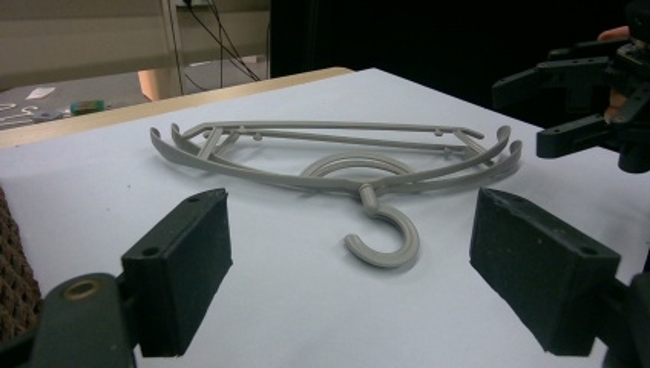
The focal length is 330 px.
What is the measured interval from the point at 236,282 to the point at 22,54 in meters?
1.53

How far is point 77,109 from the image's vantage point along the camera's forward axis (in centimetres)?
162.4

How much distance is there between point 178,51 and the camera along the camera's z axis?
60.55 inches

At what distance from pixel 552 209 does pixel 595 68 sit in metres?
0.14

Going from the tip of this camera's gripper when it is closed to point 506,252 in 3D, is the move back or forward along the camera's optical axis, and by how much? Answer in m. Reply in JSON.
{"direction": "back", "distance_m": 0.028}

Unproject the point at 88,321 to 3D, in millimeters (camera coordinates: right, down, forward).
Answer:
(-38, 22, 53)

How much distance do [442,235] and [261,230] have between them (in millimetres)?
159

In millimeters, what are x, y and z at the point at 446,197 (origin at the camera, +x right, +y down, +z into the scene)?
(128, 14, 344)

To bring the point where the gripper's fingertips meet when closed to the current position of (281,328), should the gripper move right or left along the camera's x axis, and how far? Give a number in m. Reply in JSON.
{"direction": "left", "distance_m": 0.037}

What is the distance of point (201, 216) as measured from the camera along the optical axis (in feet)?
0.27

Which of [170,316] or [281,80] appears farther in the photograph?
[281,80]

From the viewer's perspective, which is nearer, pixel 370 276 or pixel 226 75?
pixel 370 276

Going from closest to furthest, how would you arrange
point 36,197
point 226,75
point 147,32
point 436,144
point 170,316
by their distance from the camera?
point 170,316, point 36,197, point 436,144, point 147,32, point 226,75

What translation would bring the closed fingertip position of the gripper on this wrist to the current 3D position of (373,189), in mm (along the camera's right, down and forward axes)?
(36, -1, 201)

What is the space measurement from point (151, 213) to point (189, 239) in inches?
9.39

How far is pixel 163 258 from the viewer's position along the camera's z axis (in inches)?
2.55

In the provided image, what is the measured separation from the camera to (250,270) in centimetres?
24.4

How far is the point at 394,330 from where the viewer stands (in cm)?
21.6

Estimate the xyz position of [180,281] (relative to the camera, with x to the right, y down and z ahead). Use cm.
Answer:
(-3.0, 2.1, 7.0)

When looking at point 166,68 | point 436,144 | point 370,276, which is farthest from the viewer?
point 166,68

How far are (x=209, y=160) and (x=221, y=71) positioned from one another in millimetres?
1470

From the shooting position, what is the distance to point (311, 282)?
240 mm

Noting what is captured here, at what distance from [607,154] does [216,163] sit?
523 mm

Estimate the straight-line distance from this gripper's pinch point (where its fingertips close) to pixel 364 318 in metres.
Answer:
0.14

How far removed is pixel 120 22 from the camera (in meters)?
1.35

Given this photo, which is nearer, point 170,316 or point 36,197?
point 170,316

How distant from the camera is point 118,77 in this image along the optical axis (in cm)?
215.3
